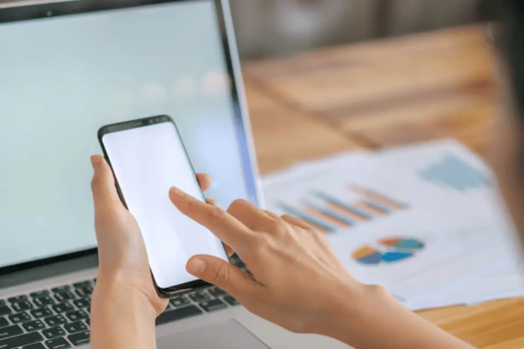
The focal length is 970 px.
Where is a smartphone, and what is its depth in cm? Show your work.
Pixel: (149, 201)
Edges: (134, 120), (191, 288)
Span in pixels = √((191 − 134)² + (288 − 120)²) = 177 px
Actual span ≈ 14.3 cm
Distance = focal length × actual span / span in pixels = 970 × 14.3 / 177 = 78.4 cm
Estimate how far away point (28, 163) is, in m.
0.84
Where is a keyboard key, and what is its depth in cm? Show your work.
Pixel: (177, 315)
Edges: (157, 319), (201, 310)
Span in pixels = √((201 − 157)² + (319 − 310)²) = 45 px
Actual span ≈ 3.8 cm
Distance = focal length × actual span / span in pixels = 970 × 3.8 / 45 = 81.9 cm
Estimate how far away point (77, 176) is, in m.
0.86
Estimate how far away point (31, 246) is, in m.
0.85
